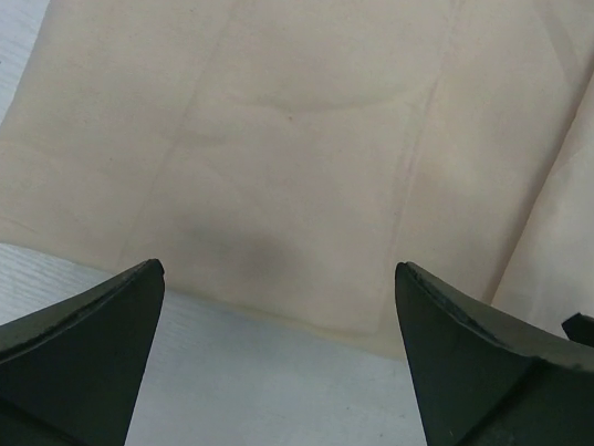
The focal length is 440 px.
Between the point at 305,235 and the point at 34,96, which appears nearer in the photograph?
the point at 34,96

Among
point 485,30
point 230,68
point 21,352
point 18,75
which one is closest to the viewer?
point 21,352

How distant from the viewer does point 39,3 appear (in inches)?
7.97

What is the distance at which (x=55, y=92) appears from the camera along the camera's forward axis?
20.9cm

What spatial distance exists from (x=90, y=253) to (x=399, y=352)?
8.03 inches

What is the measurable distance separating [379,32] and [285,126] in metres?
0.084

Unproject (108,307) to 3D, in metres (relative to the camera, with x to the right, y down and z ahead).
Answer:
(-0.046, 0.020, 0.105)

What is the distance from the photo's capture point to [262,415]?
268 millimetres

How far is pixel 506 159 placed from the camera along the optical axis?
306 millimetres

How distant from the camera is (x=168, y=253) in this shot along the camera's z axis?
237 millimetres

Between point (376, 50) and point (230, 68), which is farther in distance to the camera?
point (376, 50)

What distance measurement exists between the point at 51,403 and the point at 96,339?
0.019 m

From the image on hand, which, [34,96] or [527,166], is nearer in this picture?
[34,96]

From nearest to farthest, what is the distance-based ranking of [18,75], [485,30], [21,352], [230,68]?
1. [21,352]
2. [18,75]
3. [230,68]
4. [485,30]

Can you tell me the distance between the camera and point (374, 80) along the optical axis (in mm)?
266

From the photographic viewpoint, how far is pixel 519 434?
0.224 feet

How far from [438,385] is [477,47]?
0.255 meters

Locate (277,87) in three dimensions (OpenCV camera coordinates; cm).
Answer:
(-1.1, -7.6, 24.6)

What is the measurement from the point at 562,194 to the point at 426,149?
12.8 centimetres

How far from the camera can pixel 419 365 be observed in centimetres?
12.2

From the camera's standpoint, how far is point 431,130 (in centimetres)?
28.3

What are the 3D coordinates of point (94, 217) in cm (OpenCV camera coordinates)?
(-10.4, -0.3, 22.2)

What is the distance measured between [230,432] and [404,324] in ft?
0.558
